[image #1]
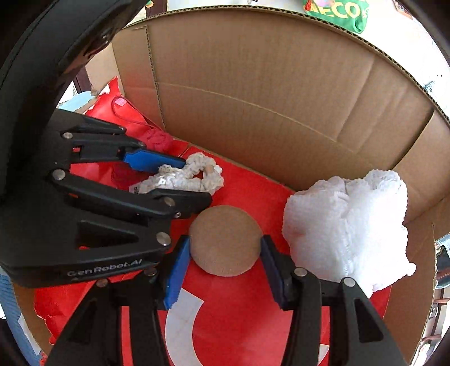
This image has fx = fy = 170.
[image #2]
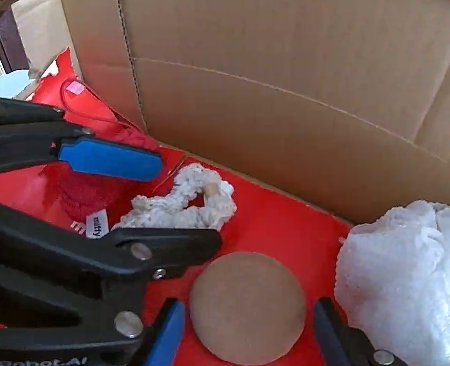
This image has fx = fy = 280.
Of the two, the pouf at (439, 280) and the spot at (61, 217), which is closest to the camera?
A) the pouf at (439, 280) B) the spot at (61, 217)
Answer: A)
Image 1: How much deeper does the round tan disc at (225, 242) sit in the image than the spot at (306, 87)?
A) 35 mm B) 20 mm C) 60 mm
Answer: A)
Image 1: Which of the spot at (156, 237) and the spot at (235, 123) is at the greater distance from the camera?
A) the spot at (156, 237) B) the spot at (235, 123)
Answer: B)
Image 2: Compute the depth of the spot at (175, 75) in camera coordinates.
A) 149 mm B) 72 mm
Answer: A)
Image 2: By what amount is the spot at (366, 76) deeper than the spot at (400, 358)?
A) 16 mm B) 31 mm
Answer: B)
